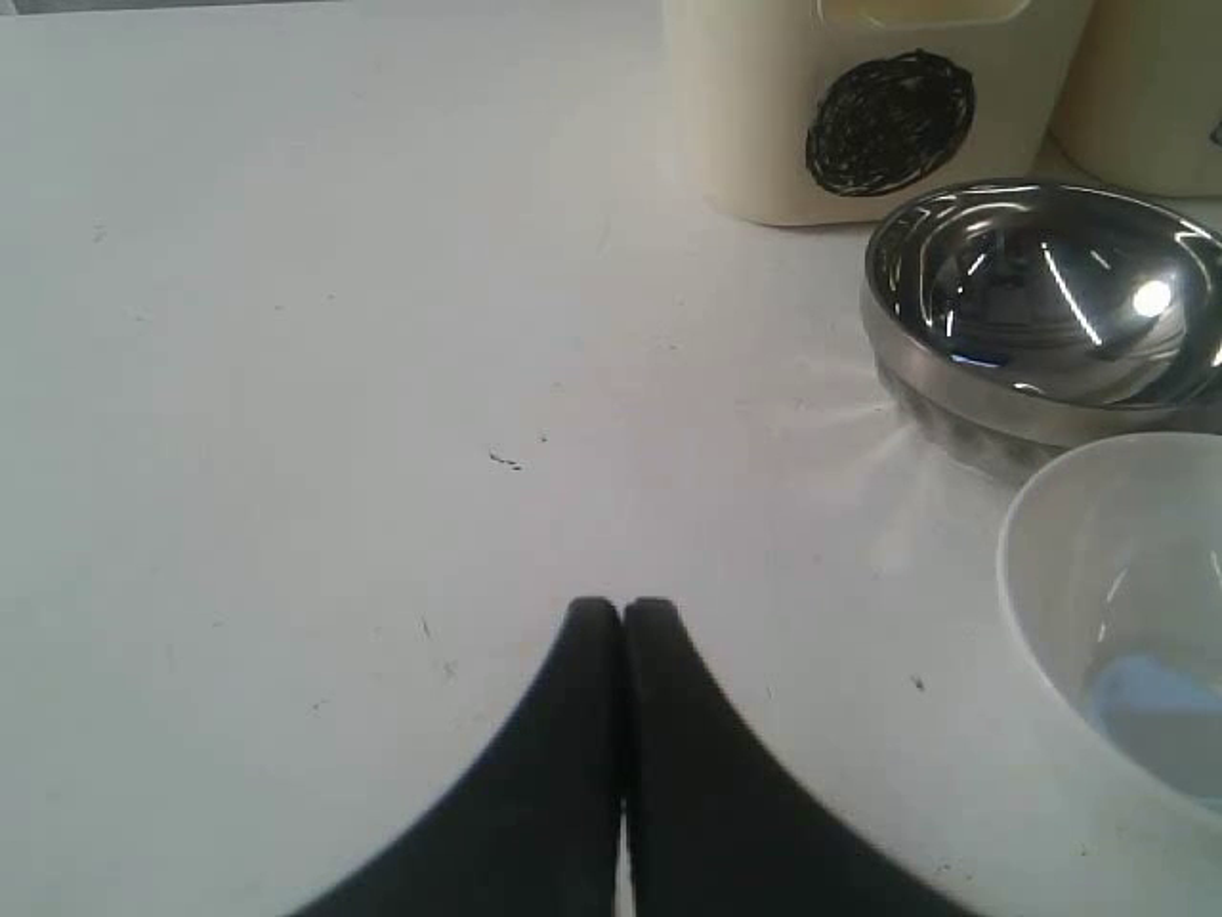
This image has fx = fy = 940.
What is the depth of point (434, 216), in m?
0.42
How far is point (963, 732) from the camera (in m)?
0.23
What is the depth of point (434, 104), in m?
0.51
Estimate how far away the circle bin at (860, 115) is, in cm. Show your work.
Real size ~ 14.6 cm
Opposite edges: (676, 112), (1051, 112)
Apparent size = 1051 - 676 = 375 px
Depth = focal length * real size / apparent size = 940 * 14.6 / 375 = 36.6 cm
